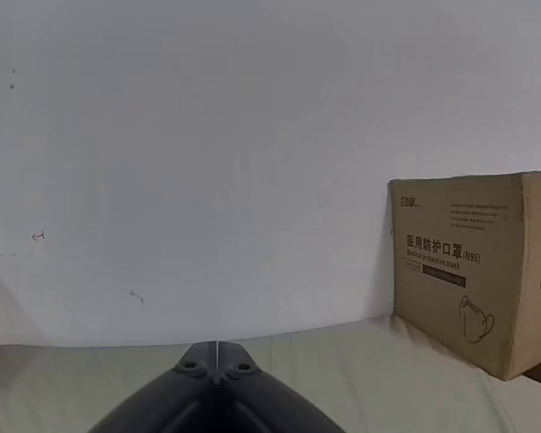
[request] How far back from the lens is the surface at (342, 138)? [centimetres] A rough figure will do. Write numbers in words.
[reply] One hundred twenty centimetres
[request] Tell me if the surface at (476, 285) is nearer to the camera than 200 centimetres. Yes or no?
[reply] Yes
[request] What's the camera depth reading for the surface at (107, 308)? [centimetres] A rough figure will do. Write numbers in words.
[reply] One hundred seven centimetres
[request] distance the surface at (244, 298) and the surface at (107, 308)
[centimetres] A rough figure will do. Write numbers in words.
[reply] Forty-seven centimetres
